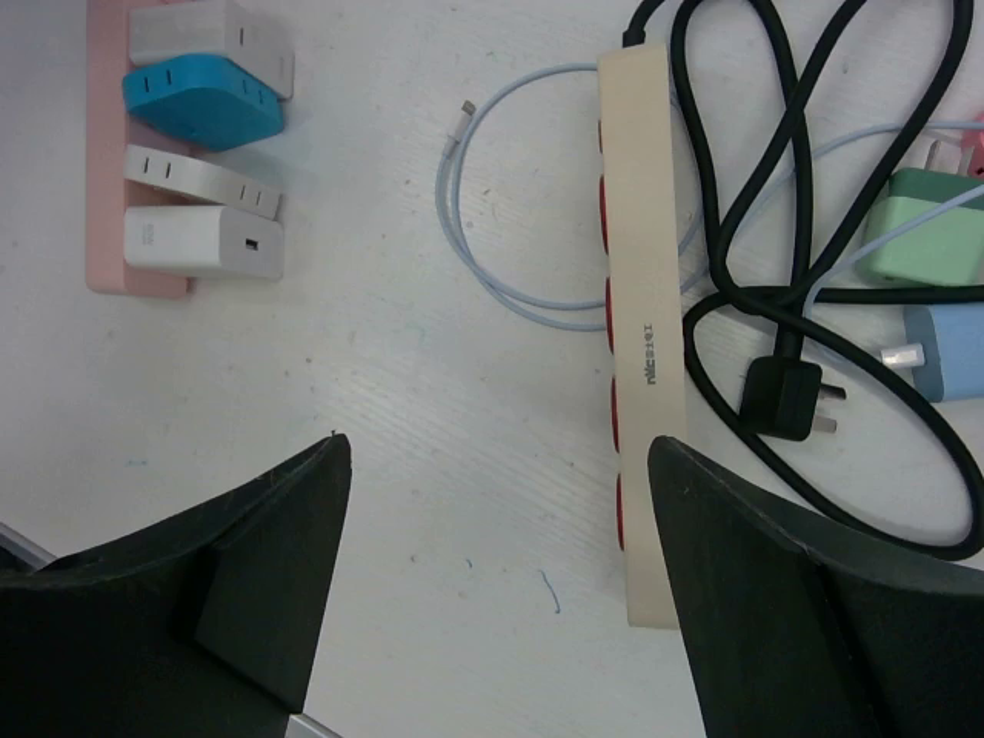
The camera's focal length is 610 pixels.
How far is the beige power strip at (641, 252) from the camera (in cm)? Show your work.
Real span ≈ 23.7 cm
Edges: (631, 50), (661, 626)
Apparent span = sqrt((661 - 631)^2 + (626 - 50)^2) = 577 px
Depth = focal length * real span / apparent span = 610 * 23.7 / 577 = 25.1 cm
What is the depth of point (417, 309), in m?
0.320
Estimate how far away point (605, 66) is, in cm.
24.6
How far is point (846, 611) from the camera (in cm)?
6.4
